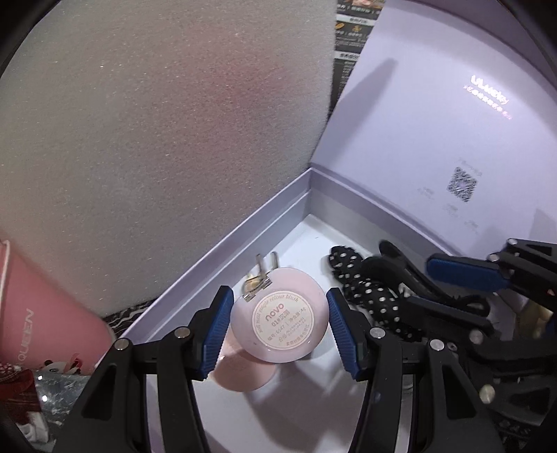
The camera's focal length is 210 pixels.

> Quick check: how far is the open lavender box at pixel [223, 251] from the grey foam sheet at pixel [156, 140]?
About 3.1 inches apart.
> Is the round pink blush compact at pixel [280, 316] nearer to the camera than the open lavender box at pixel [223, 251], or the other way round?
The round pink blush compact, I think.
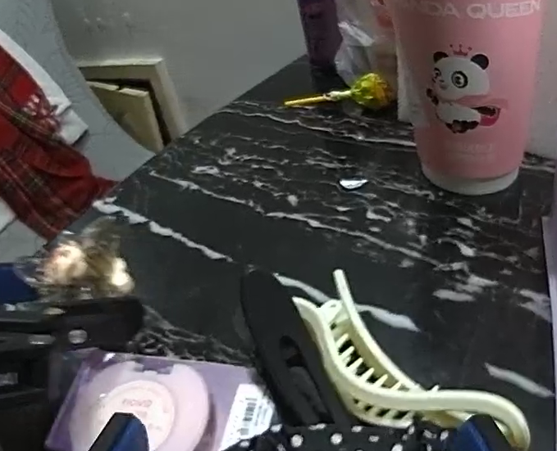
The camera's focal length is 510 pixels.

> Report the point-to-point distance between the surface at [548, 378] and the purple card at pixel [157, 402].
Somewhere around 5.8 inches.
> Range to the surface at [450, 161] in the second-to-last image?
It's about 3.9 inches away.
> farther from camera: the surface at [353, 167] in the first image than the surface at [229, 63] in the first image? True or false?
True
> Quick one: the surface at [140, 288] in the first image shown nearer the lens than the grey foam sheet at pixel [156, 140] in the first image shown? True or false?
False
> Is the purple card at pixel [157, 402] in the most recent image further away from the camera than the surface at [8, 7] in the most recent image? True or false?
False
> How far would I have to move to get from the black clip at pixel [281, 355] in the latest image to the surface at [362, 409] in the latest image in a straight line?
Roughly 1.3 inches in a straight line.
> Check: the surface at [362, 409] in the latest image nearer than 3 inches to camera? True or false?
False
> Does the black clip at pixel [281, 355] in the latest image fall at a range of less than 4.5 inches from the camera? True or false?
False
